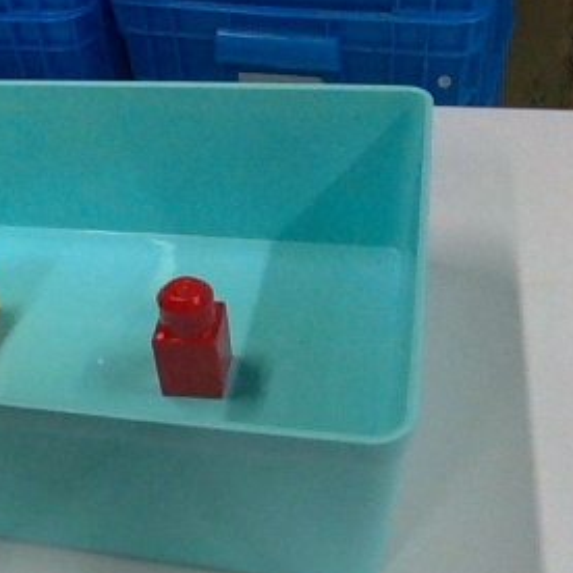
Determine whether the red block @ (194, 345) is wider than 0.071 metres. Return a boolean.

false

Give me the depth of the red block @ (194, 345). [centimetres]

38.7 centimetres

